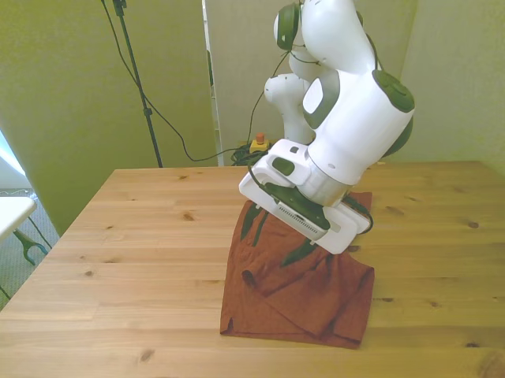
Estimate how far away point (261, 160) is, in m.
0.476
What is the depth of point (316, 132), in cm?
44.5
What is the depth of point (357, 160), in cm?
39.5
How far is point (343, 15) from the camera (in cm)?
56.2
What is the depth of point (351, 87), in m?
0.393
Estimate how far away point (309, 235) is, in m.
0.502
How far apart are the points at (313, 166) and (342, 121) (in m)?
0.071
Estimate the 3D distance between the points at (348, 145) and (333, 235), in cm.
16.2
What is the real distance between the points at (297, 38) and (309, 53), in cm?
15.4
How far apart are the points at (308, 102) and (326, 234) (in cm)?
20.3
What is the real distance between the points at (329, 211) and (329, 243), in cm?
6.0
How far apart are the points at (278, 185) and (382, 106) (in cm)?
18.6
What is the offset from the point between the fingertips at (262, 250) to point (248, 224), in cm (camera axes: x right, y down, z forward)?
-2.6, -5.0, -3.2
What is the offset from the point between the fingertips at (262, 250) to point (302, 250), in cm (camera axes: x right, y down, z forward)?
6.7, -0.9, -4.5
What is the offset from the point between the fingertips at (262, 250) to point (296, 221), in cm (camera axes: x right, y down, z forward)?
5.2, -6.0, -7.7
